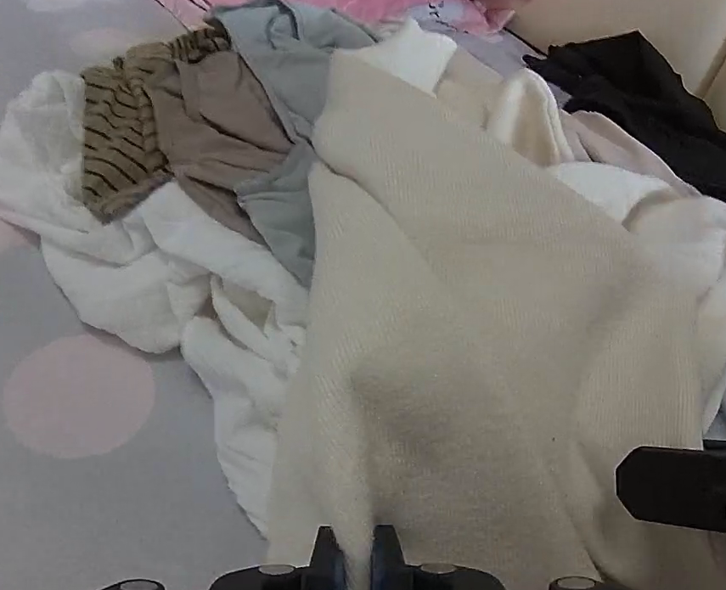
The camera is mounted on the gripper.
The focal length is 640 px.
Query: Which has the lower depth value, point (x=75, y=401) or point (x=644, y=425)?
Result: Point (x=644, y=425) is in front.
Query: So which is further, point (x=97, y=521) or point (x=314, y=85)?
Result: Point (x=314, y=85).
Query: How far off is point (x=403, y=103) from whoever took this picture?
Result: It's 0.251 m away.
Query: i need the depth for point (x=20, y=331)
Result: Point (x=20, y=331) sits about 0.278 m away.
Query: Report the point-to-point distance between point (x=389, y=106) and point (x=644, y=425).
Result: Estimated: 0.157 m.
Query: how far away is point (x=389, y=106) from the camera in this shot
Result: It's about 0.252 m away.
